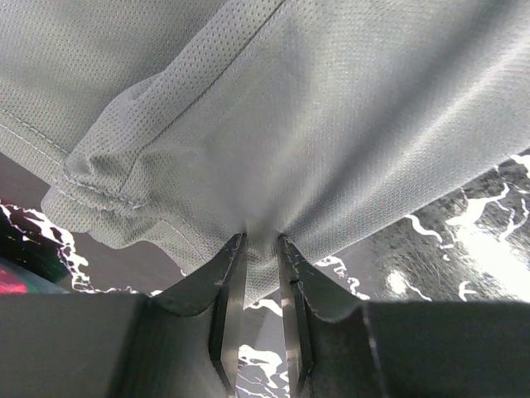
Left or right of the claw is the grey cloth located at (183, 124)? left
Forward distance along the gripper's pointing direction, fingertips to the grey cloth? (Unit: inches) approx. 0.4 inches
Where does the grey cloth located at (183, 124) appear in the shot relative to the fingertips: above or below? above
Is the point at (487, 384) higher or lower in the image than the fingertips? lower
